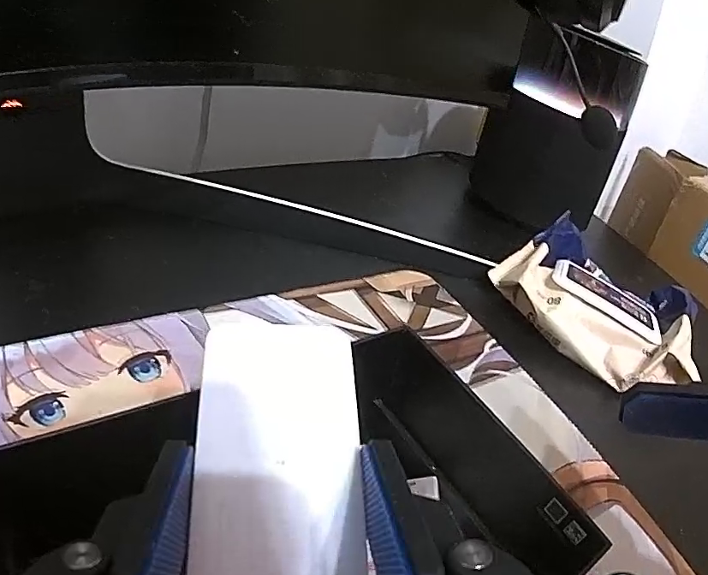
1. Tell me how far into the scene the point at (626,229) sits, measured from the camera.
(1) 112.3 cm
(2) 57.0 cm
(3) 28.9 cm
2
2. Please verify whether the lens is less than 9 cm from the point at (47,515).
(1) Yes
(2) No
2
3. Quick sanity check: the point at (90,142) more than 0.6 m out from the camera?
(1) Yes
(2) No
2
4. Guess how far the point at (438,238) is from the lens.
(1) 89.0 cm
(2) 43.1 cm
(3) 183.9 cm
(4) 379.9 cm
2
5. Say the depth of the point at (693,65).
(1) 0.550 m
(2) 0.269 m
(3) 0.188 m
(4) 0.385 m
1
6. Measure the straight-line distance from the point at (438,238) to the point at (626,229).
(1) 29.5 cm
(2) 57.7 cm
1
